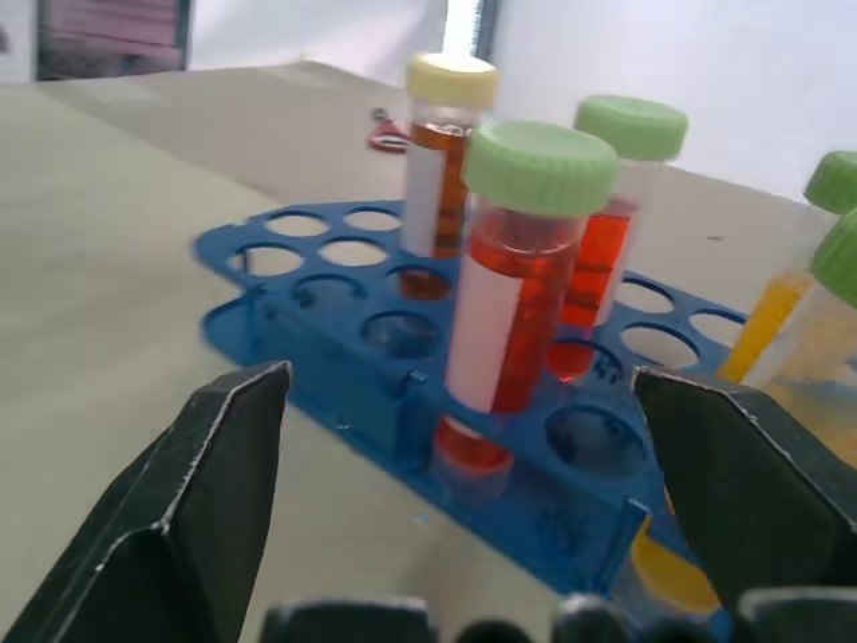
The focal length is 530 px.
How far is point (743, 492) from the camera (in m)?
0.070
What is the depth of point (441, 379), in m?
0.165
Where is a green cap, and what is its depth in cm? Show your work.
Pixel: (533, 168)
Endpoints: (467, 153), (612, 183)
Span in the image = sqrt((612 - 467)^2 + (183 - 153)^2) = 148 px
Real span: about 3.4 cm
Distance = focal length * real span / span in the image = 530 * 3.4 / 148 = 12.2 cm
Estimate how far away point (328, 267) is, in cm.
21.2
